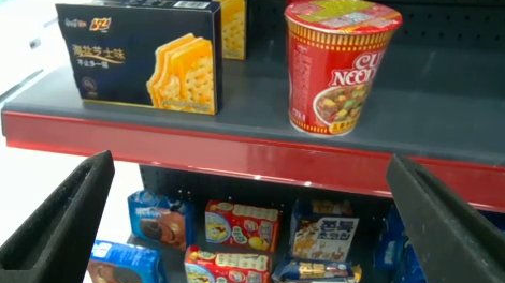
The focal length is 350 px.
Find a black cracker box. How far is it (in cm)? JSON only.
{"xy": [144, 44], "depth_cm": 30.5}
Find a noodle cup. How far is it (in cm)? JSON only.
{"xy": [343, 29], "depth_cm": 24.6}
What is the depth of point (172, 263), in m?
0.67
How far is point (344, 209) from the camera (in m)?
0.58
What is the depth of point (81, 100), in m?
0.35
